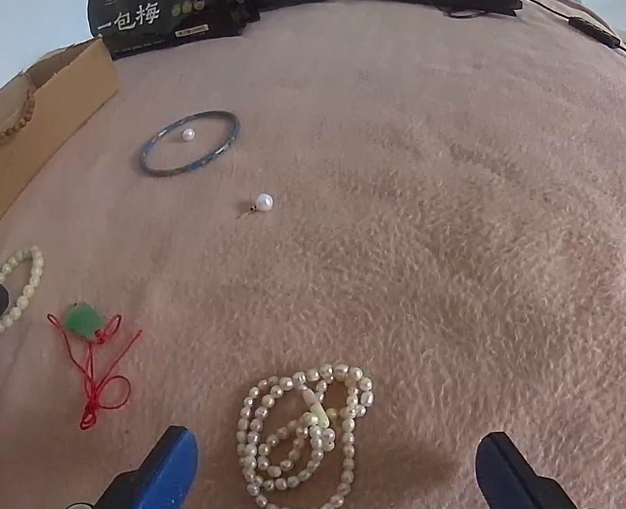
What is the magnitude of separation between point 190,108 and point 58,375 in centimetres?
22.6

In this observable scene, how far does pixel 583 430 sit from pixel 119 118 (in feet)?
1.292

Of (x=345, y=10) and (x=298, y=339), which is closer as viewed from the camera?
(x=298, y=339)

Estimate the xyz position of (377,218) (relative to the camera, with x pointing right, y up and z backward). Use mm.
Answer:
(30, 17, -191)

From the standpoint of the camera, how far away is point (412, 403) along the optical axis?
130mm

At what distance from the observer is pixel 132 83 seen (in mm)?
395

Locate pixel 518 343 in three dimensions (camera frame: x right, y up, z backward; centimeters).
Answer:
(7.6, -3.1, -13.8)

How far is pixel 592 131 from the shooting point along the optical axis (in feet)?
0.722

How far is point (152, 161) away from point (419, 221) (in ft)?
0.595

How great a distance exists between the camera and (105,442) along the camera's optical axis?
0.138 meters

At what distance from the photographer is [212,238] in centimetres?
20.1

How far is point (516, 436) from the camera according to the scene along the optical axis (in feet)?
0.380

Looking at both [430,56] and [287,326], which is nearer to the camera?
[287,326]

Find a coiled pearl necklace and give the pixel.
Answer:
(302,443)

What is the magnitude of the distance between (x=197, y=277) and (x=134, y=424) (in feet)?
0.235

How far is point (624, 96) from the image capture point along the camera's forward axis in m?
0.252

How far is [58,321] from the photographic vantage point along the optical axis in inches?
7.30

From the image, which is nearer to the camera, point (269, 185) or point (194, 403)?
point (194, 403)
